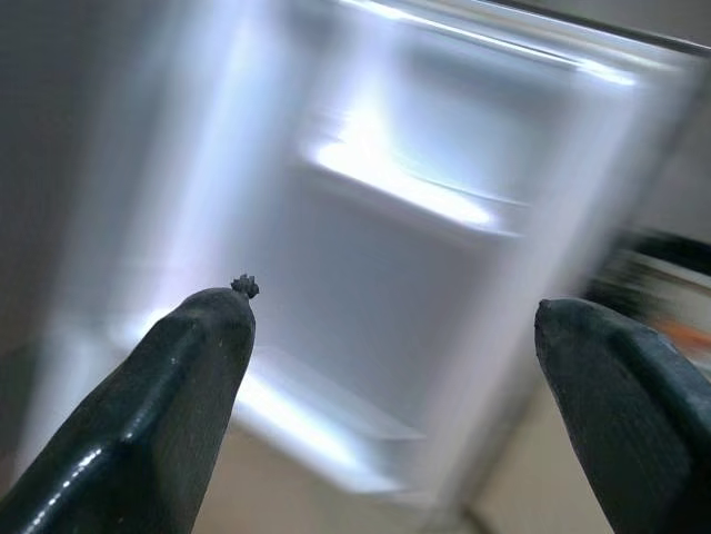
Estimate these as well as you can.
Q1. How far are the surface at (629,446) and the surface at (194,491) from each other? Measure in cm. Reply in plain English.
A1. roughly 6.9 cm

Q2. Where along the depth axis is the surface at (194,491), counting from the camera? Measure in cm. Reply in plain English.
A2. I'd say 7.2 cm.

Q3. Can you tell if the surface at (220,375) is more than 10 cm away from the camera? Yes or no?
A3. no

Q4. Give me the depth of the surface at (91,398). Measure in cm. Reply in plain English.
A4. Depth: 6.2 cm.

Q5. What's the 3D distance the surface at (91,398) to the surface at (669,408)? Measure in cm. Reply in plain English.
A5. ~8.0 cm

